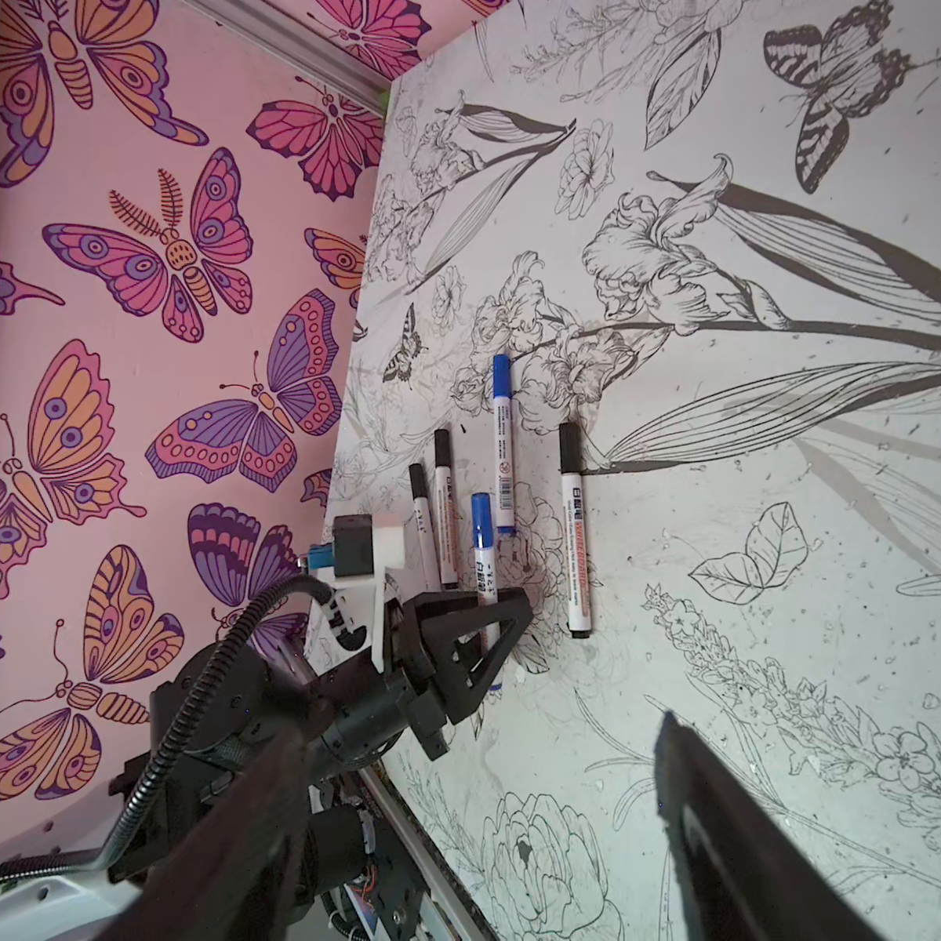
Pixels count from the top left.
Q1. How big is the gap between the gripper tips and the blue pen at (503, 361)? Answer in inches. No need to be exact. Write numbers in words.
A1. fourteen inches

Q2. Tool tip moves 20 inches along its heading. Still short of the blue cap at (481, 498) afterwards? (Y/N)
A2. N

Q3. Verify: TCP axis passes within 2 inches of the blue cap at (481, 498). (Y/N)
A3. N

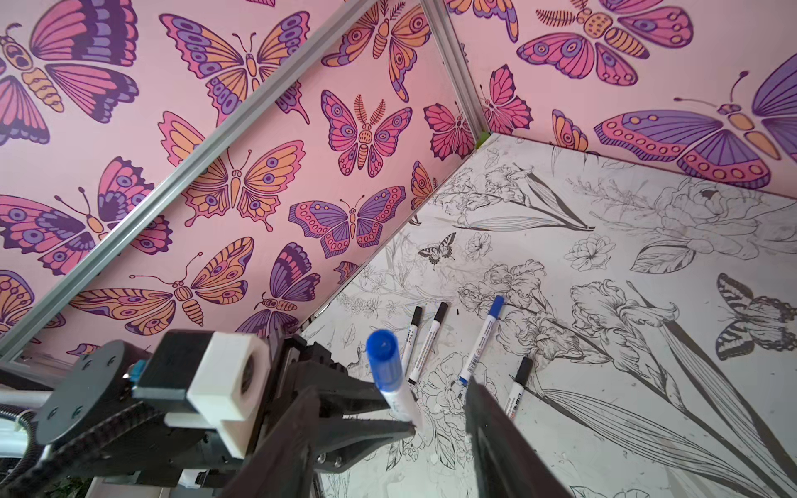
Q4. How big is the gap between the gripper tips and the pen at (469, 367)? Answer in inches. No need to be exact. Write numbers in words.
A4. fourteen inches

